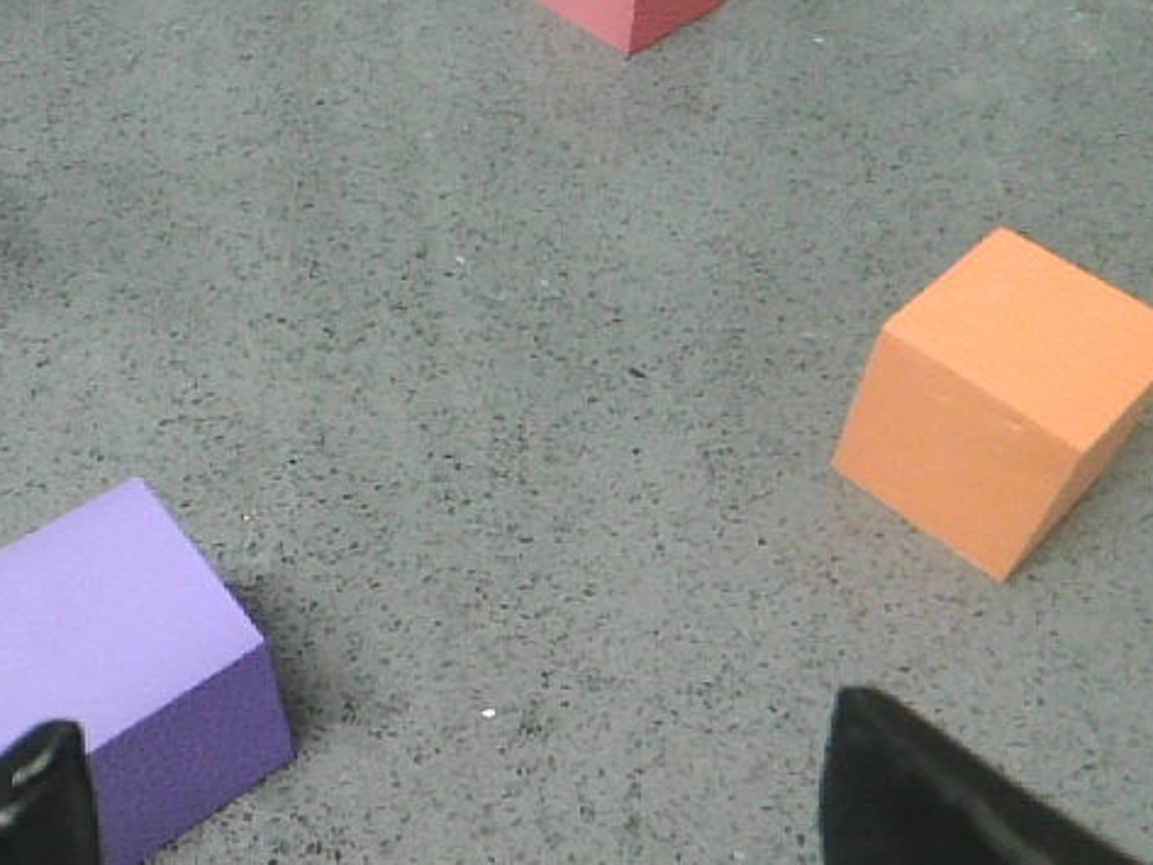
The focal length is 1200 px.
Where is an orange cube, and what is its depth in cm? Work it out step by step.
Pixel: (1010, 378)
Endpoints: (913, 520), (1079, 271)
Apparent size = √((1079 - 913)² + (520 - 271)²) = 299 px
Real size ≈ 8.2 cm
Distance from the camera = focal length × real size / apparent size = 1200 × 8.2 / 299 = 32.9 cm
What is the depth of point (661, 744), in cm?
31.8
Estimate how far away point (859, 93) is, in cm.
49.3
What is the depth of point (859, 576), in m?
0.349
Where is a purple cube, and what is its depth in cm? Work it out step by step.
Pixel: (96, 622)
Endpoints: (19, 541), (205, 815)
Apparent size = √((205 - 19)² + (815 - 541)²) = 331 px
Real size ≈ 8.2 cm
Distance from the camera = focal length × real size / apparent size = 1200 × 8.2 / 331 = 29.7 cm
